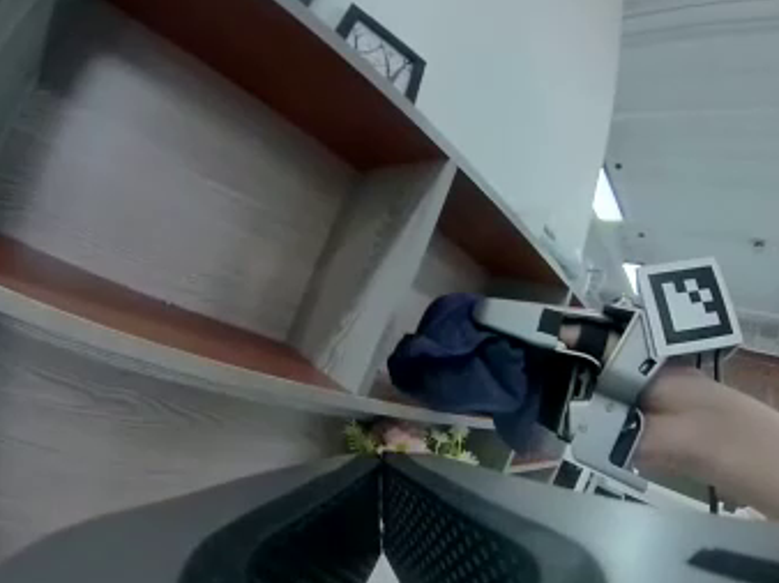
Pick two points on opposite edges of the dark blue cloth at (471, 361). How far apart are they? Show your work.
True size ≈ 11.8 cm
Edges: (417, 329), (537, 401)
Apparent size = √((537 - 417)² + (401 - 329)²) = 140 px
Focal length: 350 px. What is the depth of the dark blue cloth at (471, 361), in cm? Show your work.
Distance from the camera = focal length × true size / apparent size = 350 × 11.8 / 140 = 29.5 cm
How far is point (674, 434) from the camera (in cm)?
18.9
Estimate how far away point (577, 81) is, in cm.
67.9
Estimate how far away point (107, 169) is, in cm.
22.8
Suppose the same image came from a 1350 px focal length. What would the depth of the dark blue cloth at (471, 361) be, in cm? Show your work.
Distance from the camera = focal length × true size / apparent size = 1350 × 11.8 / 140 = 113.8 cm
